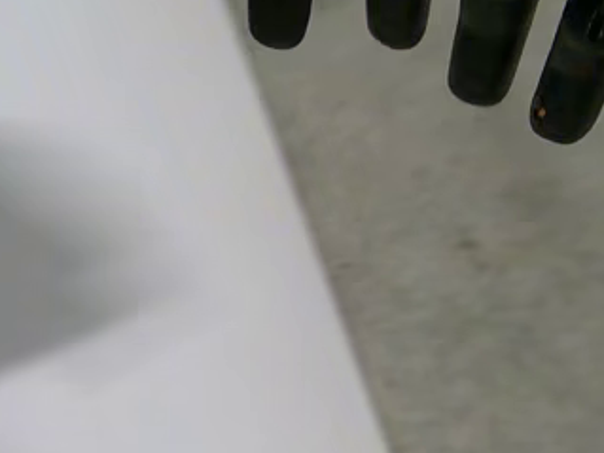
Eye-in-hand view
The distance between the lens and the point at x=305, y=446 is 415 mm.
From the viewpoint of this photo, the point at x=203, y=368 is 332 mm away.
From the viewpoint of this photo, the point at x=309, y=319 is 495 mm away.
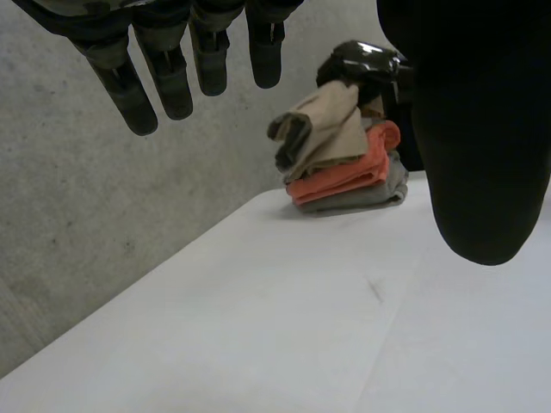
The distance between the lens and the point at x=71, y=218 is 616 mm.
From the viewpoint of this photo, the point at x=140, y=323 is 528 mm away.
From the viewpoint of this photo, the point at x=385, y=83 is 585 mm away.
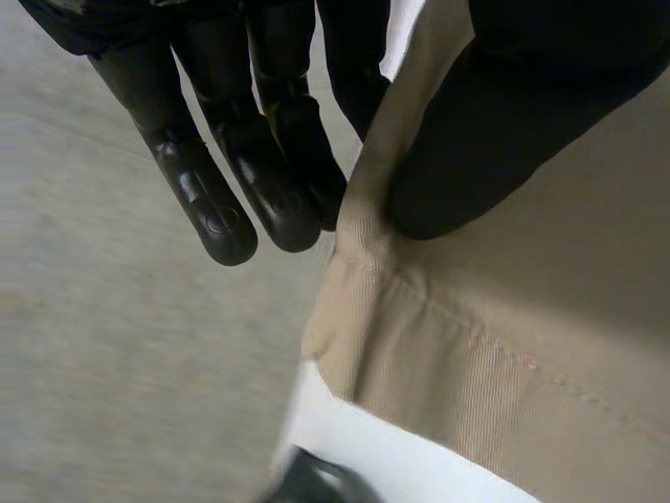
The distance between the lens and the point at x=158, y=341 is 592 mm.
From the viewpoint of this photo, the point at x=447, y=473 is 288 mm away.
From the viewpoint of this photo, the point at x=337, y=137 is 682 mm away.
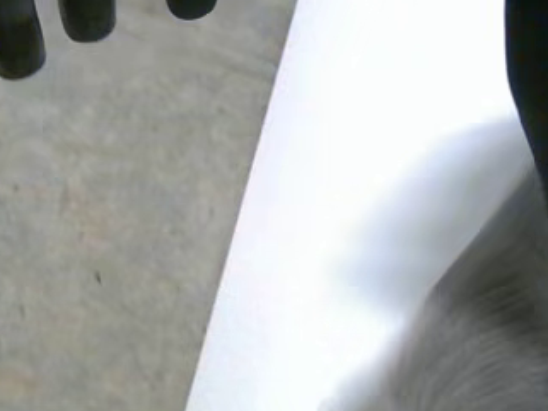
The distance between the lens and the point at x=326, y=123 is 416 mm.
From the viewpoint of this photo, the point at x=342, y=376 is 300 mm away.
From the viewpoint of this photo, the point at x=321, y=251 is 365 mm away.
